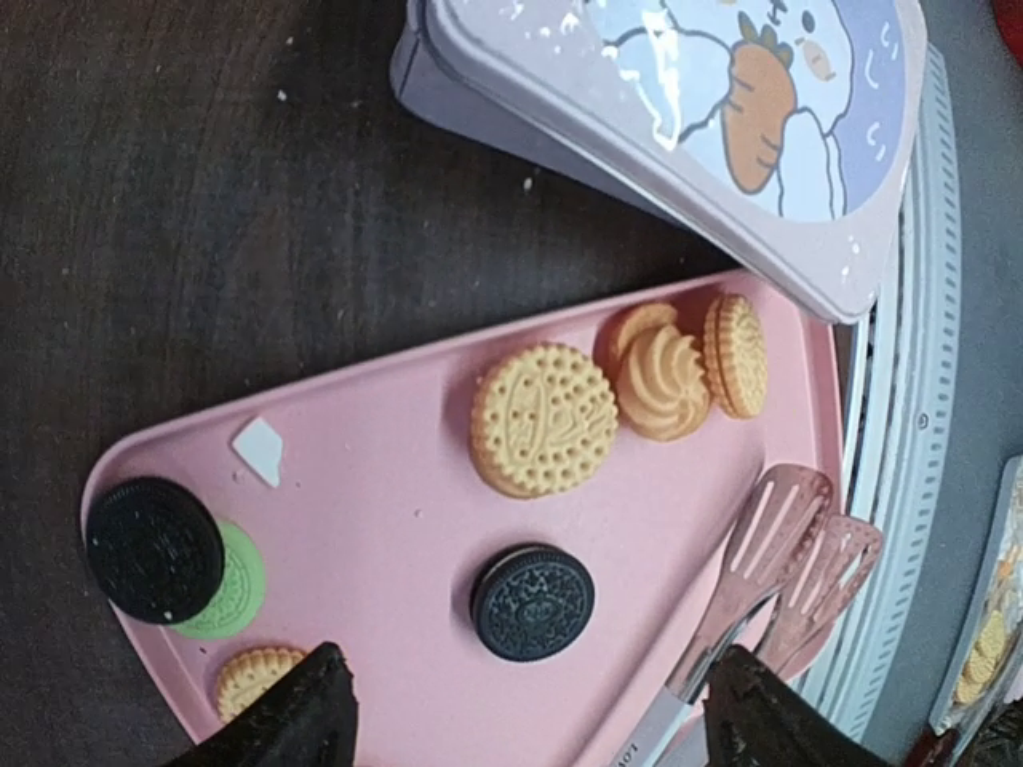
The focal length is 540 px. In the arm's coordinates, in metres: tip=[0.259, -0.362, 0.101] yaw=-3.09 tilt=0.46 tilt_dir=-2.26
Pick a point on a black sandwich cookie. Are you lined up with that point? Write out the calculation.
Black sandwich cookie: pixel (534, 595)
Going straight down, the gripper lands at: (445, 531)
Gap right in the image ≈ 0.029 m
Gap up in the image ≈ -0.024 m
Image right, in the arm's axes = (cos(yaw), sin(yaw)) = (cos(-3.09), sin(-3.09)) = (-0.999, -0.052)
Image up, in the arm's axes = (-sin(yaw), cos(yaw)) = (0.052, -0.999)
Move = gap right · image right + gap up · image up = 0.029 · (-0.999, -0.052) + (-0.024) · (0.052, -0.999) = (-0.030, 0.022) m
Goal = tip + move = (0.259, -0.362) + (-0.030, 0.022) = (0.229, -0.340) m
Distance to move = √((-0.030)² + 0.022²) = 0.037 m
Lined up (within 0.02 m)? 0.037 ≥ 0.02, so no
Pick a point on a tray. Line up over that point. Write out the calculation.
Tray: pixel (378, 528)
Going straight down, the gripper lands at: (445, 531)
Gap right in the image ≈ -0.023 m
Gap up in the image ≈ 0.003 m
Image right, in the arm's axes = (cos(yaw), sin(yaw)) = (cos(-3.09), sin(-3.09)) = (-0.999, -0.052)
Image up, in the arm's axes = (-sin(yaw), cos(yaw)) = (0.052, -0.999)
Move = gap right · image right + gap up · image up = -0.023 · (-0.999, -0.052) + 0.003 · (0.052, -0.999) = (0.023, -0.002) m
Goal = tip + move = (0.259, -0.362) + (0.023, -0.002) = (0.282, -0.364) m
Distance to move = √(0.023² + (-0.002)²) = 0.023 m
Lined up before the move (within 0.02 m)? 0.023 ≥ 0.02, so no
